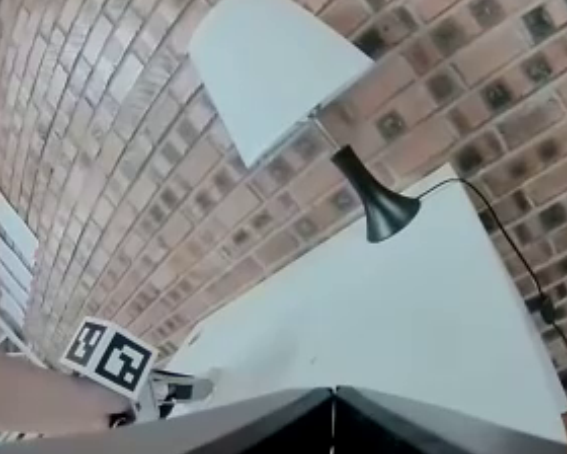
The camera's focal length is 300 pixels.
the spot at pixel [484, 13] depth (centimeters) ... 34
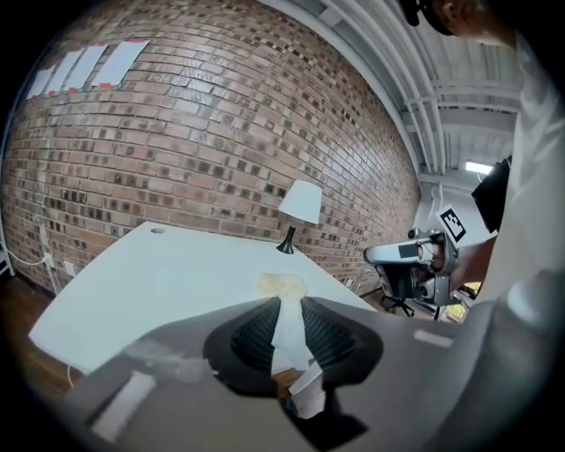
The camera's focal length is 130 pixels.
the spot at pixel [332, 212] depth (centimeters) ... 95
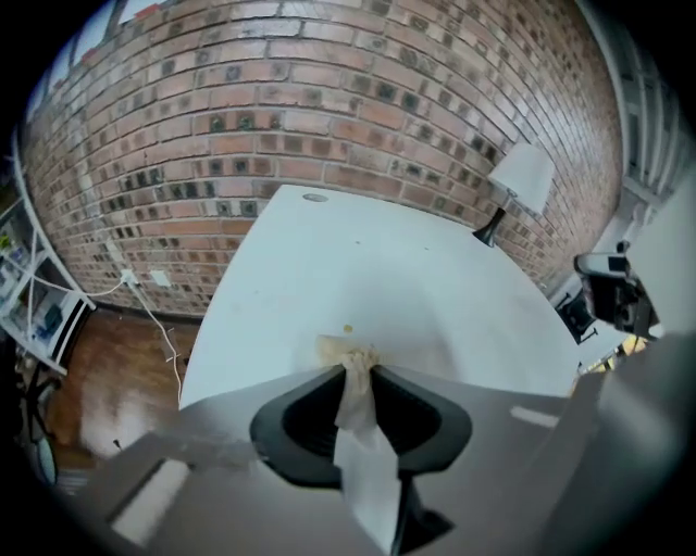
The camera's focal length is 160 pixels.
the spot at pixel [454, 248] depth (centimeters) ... 35
